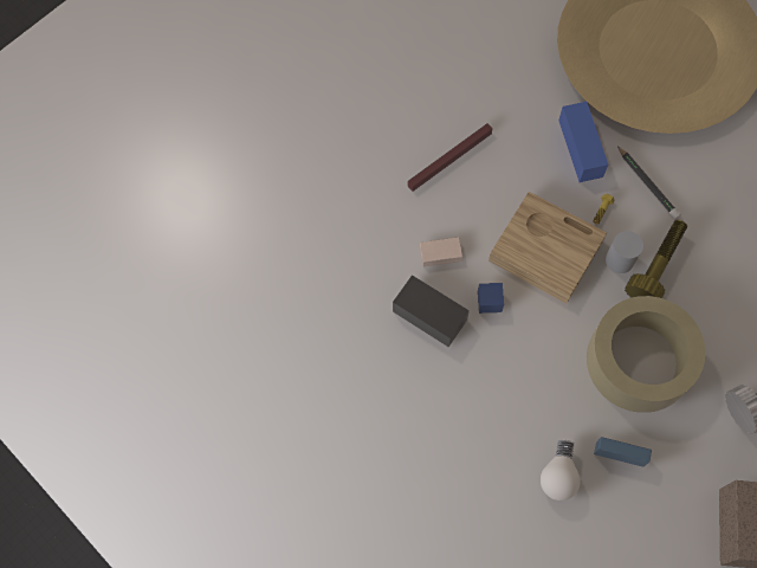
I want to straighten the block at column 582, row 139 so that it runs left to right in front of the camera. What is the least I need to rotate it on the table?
~77°
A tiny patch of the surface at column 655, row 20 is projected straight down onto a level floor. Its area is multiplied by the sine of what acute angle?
~90°
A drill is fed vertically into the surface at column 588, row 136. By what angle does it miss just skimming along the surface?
~90°
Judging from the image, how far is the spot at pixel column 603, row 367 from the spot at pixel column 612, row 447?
~7.9 cm
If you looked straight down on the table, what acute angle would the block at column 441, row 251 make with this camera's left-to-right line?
~8°
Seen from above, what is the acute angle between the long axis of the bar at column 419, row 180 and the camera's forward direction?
~55°
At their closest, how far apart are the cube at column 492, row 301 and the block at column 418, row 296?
~1.4 cm
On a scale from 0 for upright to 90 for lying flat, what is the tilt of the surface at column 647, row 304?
~89°
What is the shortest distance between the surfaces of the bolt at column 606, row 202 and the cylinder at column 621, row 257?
~3.0 cm
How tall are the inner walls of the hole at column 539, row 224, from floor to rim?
~0.5 cm
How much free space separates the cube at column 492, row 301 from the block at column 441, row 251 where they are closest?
~3.8 cm
